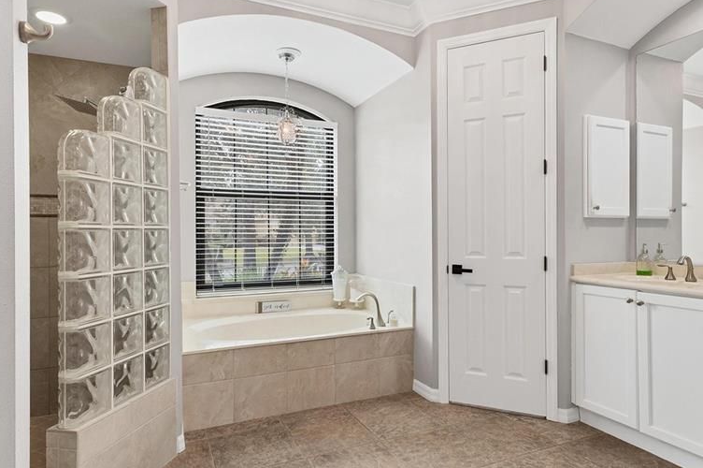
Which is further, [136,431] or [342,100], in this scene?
[342,100]

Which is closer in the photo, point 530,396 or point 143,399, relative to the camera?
point 143,399

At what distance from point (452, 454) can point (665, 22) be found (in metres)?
2.83

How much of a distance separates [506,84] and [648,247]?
1.37 m

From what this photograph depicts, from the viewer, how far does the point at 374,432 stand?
259 cm

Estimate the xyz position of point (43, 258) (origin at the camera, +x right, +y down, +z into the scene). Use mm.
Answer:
(-1956, 161, 2885)

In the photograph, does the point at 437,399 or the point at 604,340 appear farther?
the point at 437,399

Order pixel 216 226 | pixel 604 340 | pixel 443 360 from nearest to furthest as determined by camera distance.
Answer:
pixel 604 340 → pixel 443 360 → pixel 216 226

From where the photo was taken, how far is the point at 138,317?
2.10m

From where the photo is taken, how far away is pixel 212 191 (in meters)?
3.91

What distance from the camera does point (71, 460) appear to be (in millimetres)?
1703

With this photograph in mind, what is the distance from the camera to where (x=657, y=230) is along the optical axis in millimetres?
2846

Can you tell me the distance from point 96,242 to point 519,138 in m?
2.39

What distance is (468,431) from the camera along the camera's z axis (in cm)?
259

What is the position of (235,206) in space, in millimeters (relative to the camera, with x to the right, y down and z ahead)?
(-1020, -236, 3996)

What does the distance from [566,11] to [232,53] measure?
7.44 ft

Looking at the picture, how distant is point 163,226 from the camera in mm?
2307

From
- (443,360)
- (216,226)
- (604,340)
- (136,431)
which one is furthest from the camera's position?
(216,226)

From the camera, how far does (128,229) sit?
205 cm

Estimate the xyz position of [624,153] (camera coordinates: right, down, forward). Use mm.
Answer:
(1725, -506, 2890)

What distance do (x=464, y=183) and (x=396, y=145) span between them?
0.81 m

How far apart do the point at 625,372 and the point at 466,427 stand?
0.91 m

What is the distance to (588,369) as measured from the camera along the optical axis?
2.63 m
